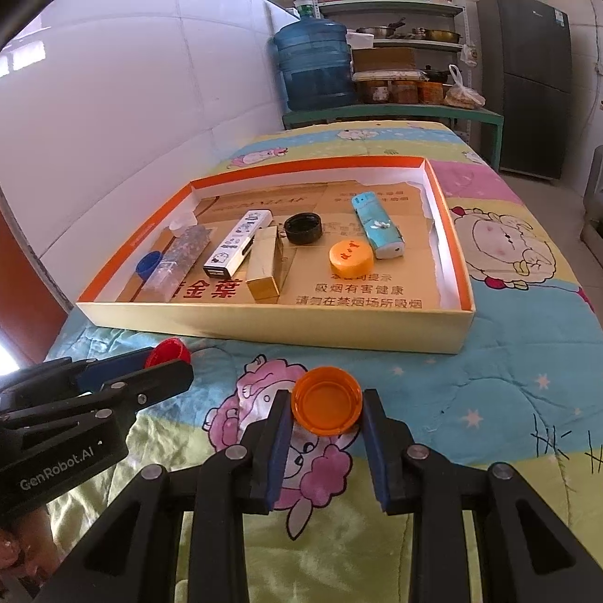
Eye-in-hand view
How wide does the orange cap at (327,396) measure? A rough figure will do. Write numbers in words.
twenty-nine millimetres

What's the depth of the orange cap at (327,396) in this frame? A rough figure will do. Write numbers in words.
one hundred twenty-one millimetres

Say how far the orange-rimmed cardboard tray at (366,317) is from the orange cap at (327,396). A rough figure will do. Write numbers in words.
forty millimetres

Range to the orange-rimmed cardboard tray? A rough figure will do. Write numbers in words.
one hundred thirty millimetres

